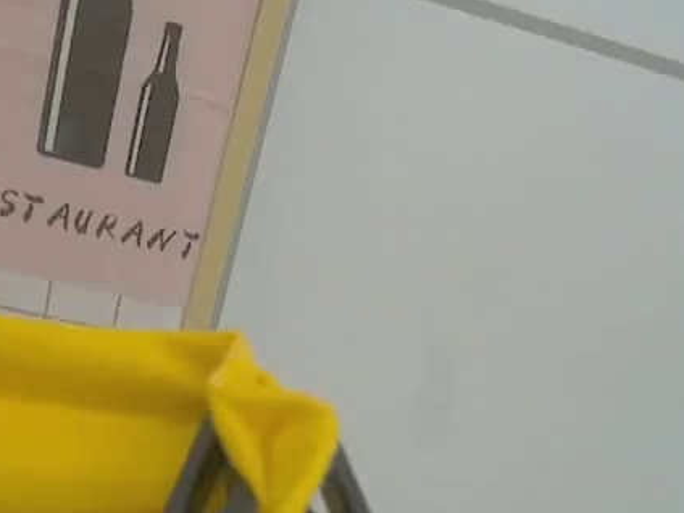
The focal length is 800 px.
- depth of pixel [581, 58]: 70.2 centimeters
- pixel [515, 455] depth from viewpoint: 82.6 centimeters
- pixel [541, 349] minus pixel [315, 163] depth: 11.9 centimeters
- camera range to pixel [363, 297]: 73.7 centimeters
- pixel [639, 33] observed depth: 70.3 centimeters
